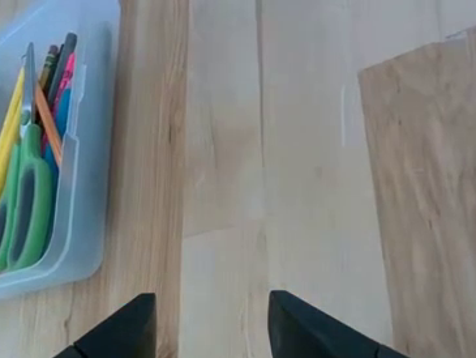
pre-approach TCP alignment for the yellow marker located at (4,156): 5.4in left, 0.3in up
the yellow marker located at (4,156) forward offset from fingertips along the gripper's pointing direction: 8.3in
